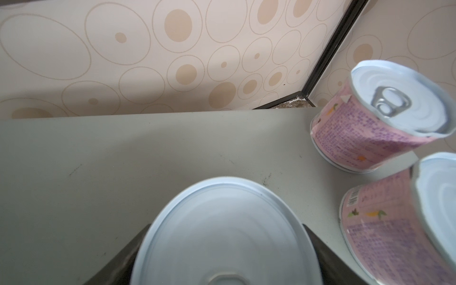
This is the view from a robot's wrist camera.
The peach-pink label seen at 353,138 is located 12.1 centimeters from the end effector's fingertips.
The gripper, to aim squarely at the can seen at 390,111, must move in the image up.
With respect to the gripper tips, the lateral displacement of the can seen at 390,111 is 11.6 centimeters right.
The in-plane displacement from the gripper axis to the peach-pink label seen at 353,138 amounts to 10.4 centimeters right and 3.3 centimeters up.
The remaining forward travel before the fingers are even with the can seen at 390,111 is 4.6 centimeters.
